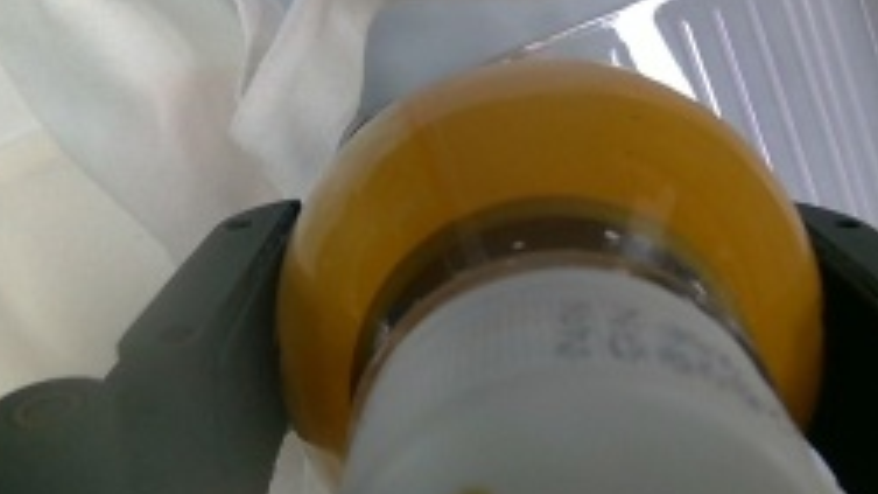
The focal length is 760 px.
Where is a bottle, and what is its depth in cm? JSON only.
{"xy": [561, 488], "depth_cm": 5.1}
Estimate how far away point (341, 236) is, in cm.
8.1
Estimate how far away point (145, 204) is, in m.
0.17
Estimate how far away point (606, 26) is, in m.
0.23
